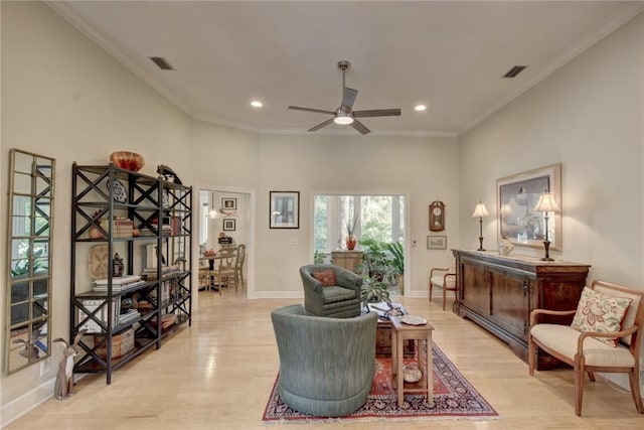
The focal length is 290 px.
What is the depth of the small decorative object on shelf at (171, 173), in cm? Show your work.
Edge pixels: (159, 164), (179, 185)
True size ≈ 38.6 cm
Size in pixels = sqrt((179 - 159)^2 + (185 - 164)^2) = 29 px
Distance = focal length * true size / size in pixels = 290 * 38.6 / 29 = 386.0 cm
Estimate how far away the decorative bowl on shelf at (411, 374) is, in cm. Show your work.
Edge pixels: (403, 374), (422, 374)
True size ≈ 17.0 cm
Size in pixels = 422 - 403 = 19 px
Distance = focal length * true size / size in pixels = 290 * 17.0 / 19 = 259.5 cm
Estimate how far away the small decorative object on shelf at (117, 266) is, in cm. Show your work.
Edge pixels: (117, 252), (117, 277)
True size ≈ 26.2 cm
Size in pixels = 277 - 252 = 25 px
Distance = focal length * true size / size in pixels = 290 * 26.2 / 25 = 303.9 cm
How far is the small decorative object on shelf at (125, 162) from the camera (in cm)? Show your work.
Edge pixels: (109, 156), (144, 164)
True size ≈ 38.3 cm
Size in pixels = sqrt((144 - 109)^2 + (164 - 156)^2) = 36 px
Distance = focal length * true size / size in pixels = 290 * 38.3 / 36 = 308.5 cm
